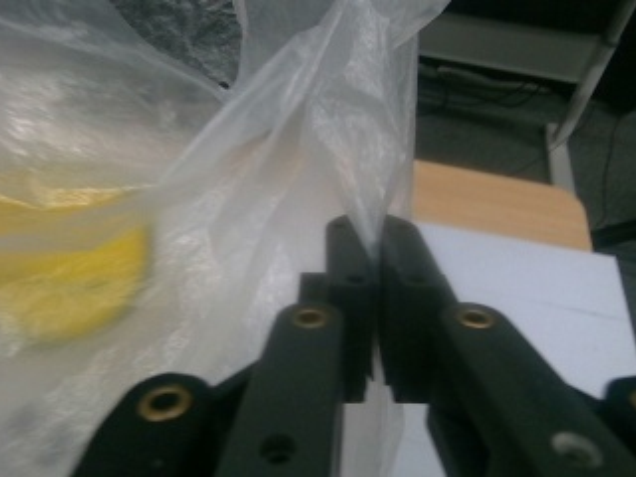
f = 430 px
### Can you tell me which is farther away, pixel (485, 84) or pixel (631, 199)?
It would be pixel (485, 84).

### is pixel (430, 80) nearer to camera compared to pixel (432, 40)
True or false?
False

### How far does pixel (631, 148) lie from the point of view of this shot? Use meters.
It's about 1.51 m away.

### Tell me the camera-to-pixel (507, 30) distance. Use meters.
Pixel (507, 30) sits about 1.35 m away.

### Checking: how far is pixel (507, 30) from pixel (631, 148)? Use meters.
Somewhere around 0.64 m.

